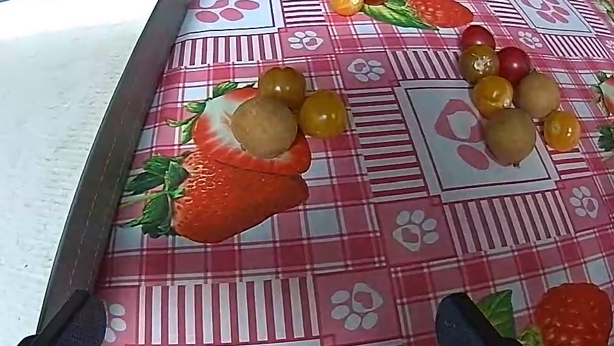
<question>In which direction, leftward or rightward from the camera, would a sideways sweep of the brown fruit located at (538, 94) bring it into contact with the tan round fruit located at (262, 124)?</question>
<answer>leftward</answer>
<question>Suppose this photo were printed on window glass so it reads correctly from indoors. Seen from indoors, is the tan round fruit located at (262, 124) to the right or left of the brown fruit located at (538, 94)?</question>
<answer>left</answer>
